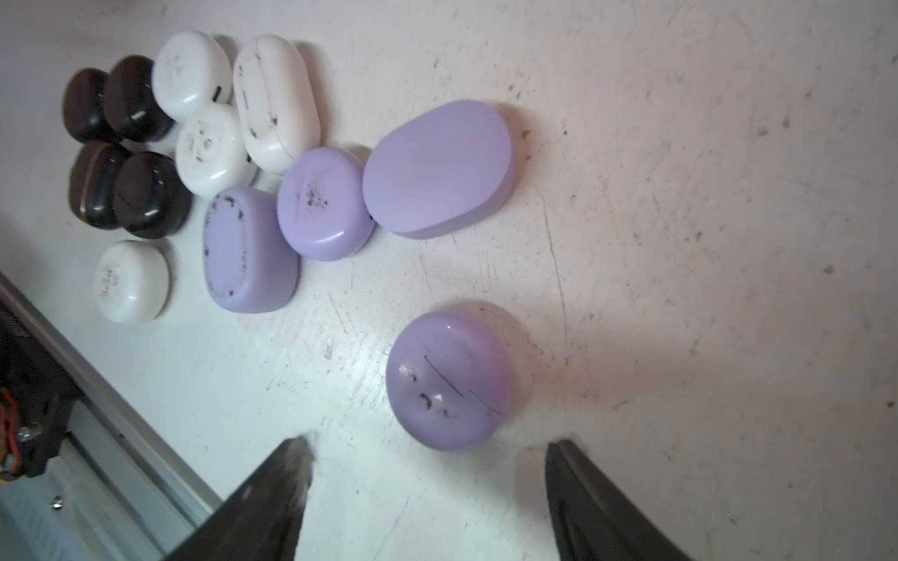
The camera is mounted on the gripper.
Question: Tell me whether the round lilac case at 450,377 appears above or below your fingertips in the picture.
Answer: Above

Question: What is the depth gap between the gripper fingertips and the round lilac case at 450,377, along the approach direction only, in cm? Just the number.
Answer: 2.4

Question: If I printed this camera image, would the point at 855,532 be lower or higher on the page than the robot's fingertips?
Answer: Lower

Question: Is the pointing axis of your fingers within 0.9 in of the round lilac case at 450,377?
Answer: Yep

